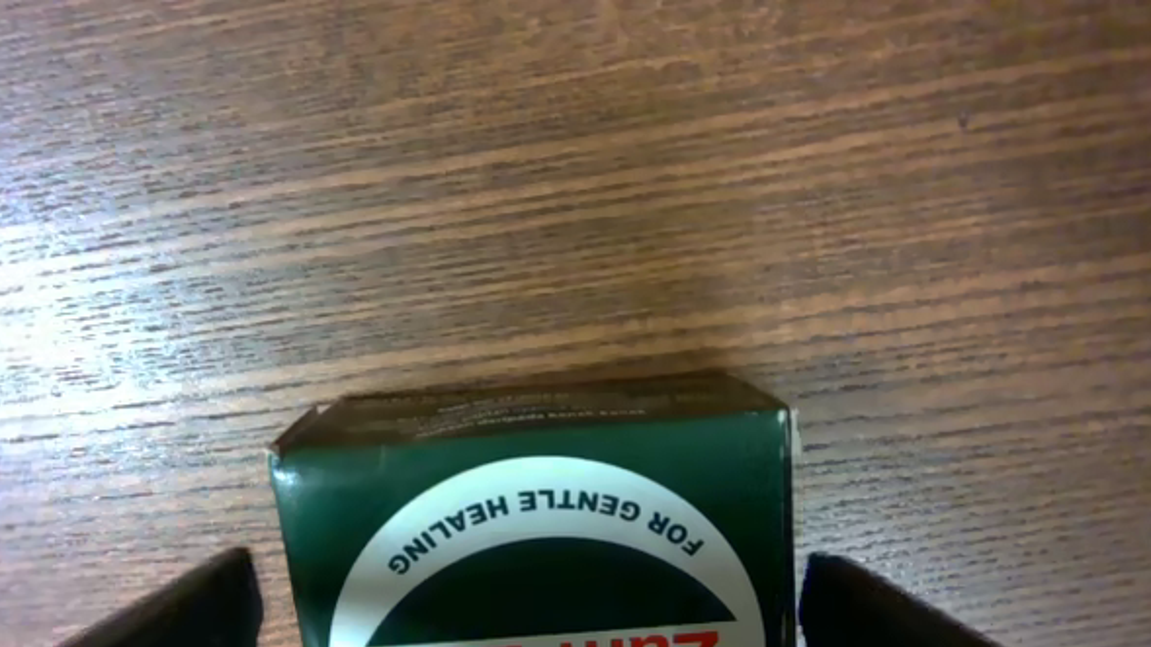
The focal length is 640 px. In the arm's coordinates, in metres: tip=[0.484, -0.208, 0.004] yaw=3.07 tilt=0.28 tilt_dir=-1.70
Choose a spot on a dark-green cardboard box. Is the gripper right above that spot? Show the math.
Dark-green cardboard box: at (538, 530)
Going straight down, the gripper lands at: (546, 582)
Gap right in the picture: about -0.001 m
Gap up in the picture: about 0.016 m
Picture right, in the arm's axes = (cos(yaw), sin(yaw)) = (cos(3.07), sin(3.07)) = (-0.997, 0.072)
Picture up, in the arm's axes = (-sin(yaw), cos(yaw)) = (-0.072, -0.997)
Move = gap right * picture right + gap up * picture up = -0.001 * (-0.997, 0.072) + 0.016 * (-0.072, -0.997) = (0.000, -0.016) m
Goal = tip + move = (0.484, -0.208) + (0.000, -0.016) = (0.484, -0.224) m
Distance to move = sqrt(0.000^2 + (-0.016)^2) = 0.016 m
Lined up (within 0.02 m)? 0.016 < 0.02, so yes
